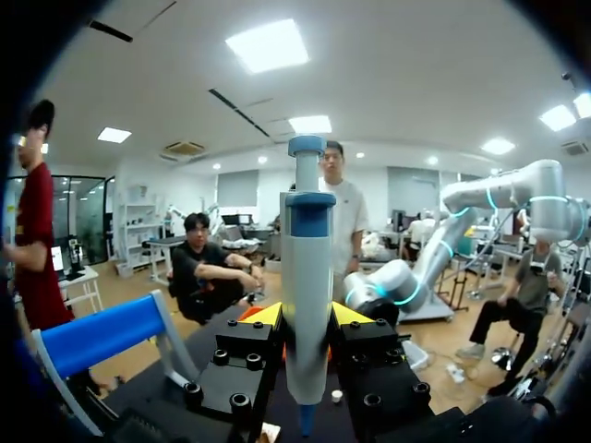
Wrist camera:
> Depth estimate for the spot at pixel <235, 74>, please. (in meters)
1.45 m
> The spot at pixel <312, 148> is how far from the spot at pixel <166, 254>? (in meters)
3.34 m
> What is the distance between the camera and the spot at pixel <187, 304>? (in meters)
1.26 m
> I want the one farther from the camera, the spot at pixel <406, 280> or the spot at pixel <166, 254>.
the spot at pixel <166, 254>
